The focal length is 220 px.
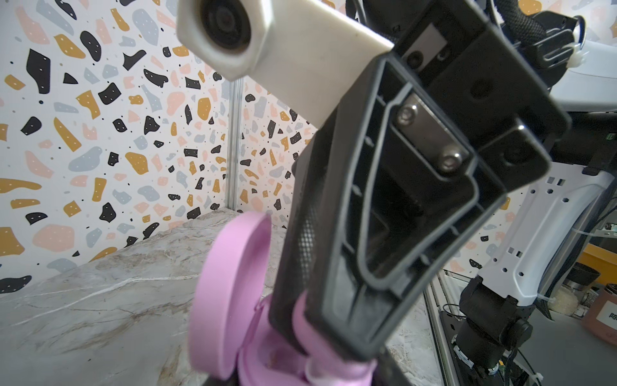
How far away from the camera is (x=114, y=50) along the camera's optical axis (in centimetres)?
43.4

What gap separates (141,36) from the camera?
47.1 cm

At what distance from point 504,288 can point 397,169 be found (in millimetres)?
396

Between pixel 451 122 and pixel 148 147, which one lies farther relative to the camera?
pixel 148 147

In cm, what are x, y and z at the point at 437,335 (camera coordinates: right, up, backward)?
(27.6, -25.3, -44.5)

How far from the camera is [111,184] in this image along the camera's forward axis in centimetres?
48.9

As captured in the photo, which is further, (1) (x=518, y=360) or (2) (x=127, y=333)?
(1) (x=518, y=360)

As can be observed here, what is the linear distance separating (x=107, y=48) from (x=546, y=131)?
0.642 meters

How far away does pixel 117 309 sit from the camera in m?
0.373

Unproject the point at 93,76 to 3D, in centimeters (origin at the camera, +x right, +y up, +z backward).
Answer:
(-40.7, 23.0, -41.4)

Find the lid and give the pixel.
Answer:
(230, 293)

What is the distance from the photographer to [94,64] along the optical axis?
413 mm

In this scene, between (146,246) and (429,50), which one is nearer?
(429,50)

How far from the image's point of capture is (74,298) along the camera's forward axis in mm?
377

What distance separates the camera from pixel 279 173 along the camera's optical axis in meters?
0.814

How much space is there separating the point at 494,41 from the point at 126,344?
483 mm

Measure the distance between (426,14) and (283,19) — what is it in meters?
0.054

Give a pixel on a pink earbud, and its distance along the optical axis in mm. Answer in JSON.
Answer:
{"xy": [305, 326], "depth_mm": 46}

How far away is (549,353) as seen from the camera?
1.464 feet
